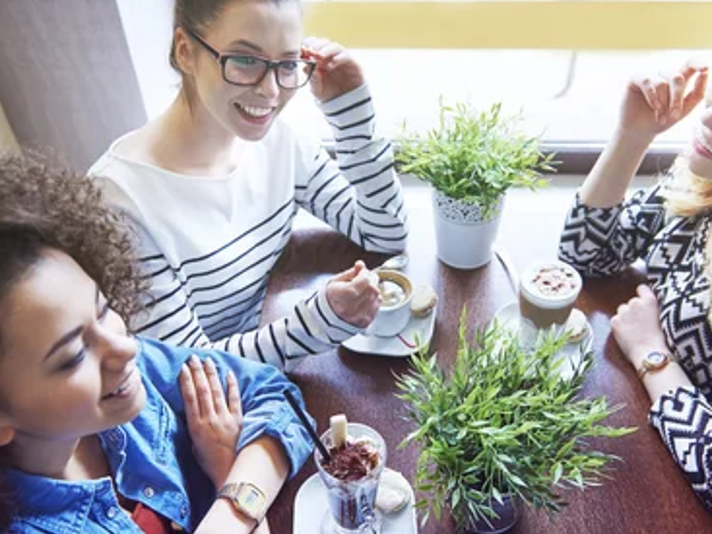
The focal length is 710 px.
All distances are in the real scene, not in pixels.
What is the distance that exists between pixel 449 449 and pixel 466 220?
0.54m

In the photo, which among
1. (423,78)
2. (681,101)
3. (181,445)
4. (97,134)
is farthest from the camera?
(423,78)

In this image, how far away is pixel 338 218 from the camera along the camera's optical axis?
1475 millimetres

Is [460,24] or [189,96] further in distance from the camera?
[460,24]

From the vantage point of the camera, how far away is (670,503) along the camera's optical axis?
94cm

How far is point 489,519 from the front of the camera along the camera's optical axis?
90 centimetres

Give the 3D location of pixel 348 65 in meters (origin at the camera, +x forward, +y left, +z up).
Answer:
(1.43, 0.01, 0.40)

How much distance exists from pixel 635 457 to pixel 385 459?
0.37 meters

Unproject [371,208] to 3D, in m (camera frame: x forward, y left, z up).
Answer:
(1.40, -0.03, 0.11)

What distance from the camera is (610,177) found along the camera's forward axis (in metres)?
1.34

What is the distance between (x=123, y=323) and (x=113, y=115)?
106 cm

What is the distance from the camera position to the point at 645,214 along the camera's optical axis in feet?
4.51

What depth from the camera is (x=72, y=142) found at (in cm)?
187

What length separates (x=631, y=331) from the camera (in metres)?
1.16

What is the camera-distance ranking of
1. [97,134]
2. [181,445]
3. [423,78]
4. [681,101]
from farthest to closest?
1. [423,78]
2. [97,134]
3. [681,101]
4. [181,445]

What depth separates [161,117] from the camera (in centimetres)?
134

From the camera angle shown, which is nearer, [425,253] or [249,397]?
[249,397]

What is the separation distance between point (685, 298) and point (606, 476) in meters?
0.40

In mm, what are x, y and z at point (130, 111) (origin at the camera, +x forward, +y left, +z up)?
(1804, 559, 385)

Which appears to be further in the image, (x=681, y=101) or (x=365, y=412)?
(x=681, y=101)

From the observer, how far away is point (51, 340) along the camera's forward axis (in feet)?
2.46

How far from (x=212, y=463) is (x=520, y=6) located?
4.61 ft

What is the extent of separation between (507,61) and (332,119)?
1026mm
